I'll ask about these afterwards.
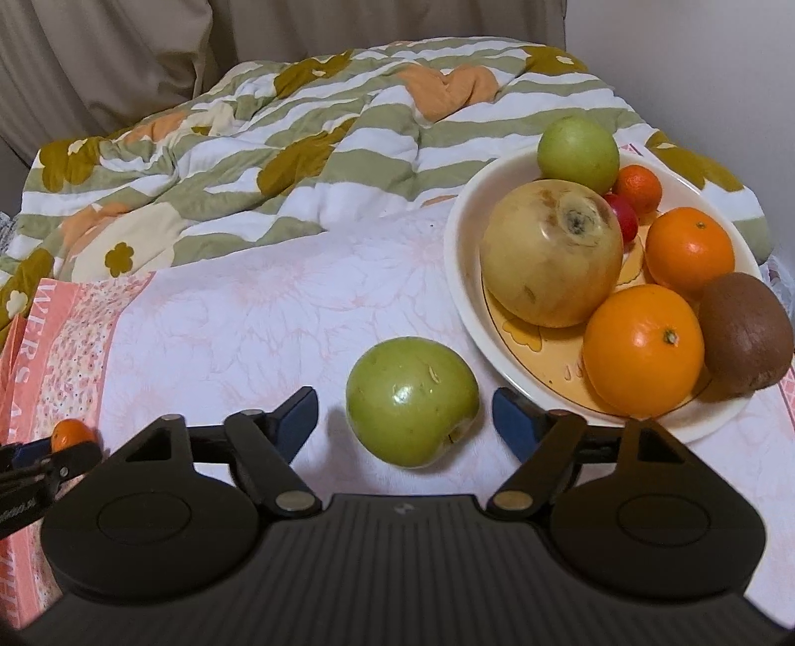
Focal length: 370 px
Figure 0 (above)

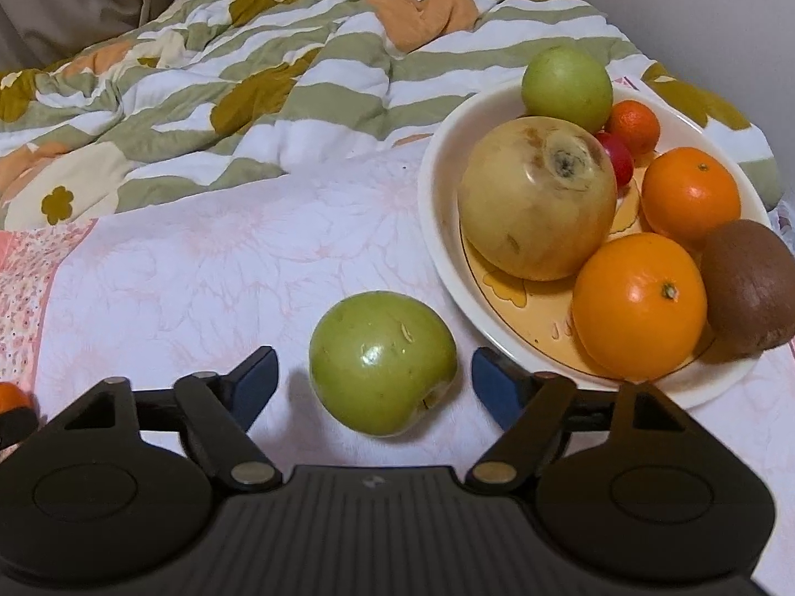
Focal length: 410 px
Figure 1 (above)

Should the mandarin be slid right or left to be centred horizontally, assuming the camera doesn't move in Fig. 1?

left

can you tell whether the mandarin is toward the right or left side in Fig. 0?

right

